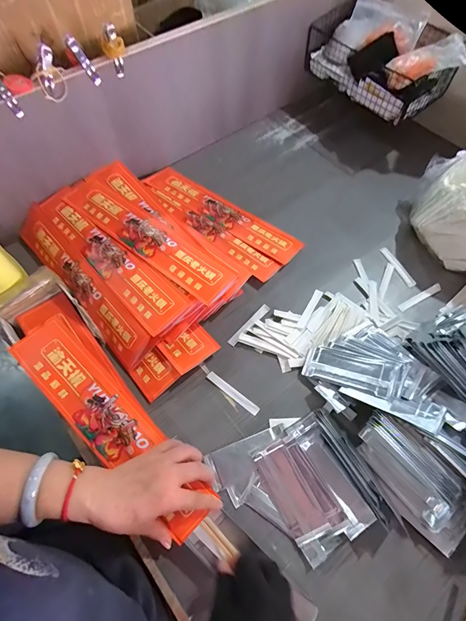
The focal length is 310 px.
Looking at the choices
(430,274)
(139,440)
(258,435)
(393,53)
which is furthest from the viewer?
(393,53)

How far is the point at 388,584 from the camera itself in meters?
0.351

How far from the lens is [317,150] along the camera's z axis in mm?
730

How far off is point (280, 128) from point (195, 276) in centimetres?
49.5

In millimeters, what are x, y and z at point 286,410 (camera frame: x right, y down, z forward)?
(78, 149, 446)

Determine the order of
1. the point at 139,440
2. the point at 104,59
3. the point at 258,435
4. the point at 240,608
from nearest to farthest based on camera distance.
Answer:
the point at 240,608, the point at 139,440, the point at 258,435, the point at 104,59

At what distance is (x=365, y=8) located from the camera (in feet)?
2.169

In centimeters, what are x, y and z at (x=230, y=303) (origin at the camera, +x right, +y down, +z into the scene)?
(-0.5, -0.7, 52.8)

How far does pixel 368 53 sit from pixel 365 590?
900 millimetres

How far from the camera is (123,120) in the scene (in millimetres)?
578

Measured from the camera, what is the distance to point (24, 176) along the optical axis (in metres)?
0.617

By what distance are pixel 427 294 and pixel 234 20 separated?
1.896 feet

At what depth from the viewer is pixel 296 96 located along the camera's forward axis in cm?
80.5

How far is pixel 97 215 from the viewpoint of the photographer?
535 millimetres

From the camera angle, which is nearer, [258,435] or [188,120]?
[258,435]

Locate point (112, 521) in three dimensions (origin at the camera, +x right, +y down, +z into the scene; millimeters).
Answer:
(-119, 211, 291)

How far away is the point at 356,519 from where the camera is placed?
0.360 m

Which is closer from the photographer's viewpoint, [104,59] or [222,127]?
[104,59]

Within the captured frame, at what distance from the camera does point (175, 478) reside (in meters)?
0.326

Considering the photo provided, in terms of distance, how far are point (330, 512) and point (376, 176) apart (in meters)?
0.648

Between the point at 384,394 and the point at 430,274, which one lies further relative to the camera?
the point at 430,274

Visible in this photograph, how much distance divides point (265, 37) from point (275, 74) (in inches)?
3.25

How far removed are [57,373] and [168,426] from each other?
0.549ft
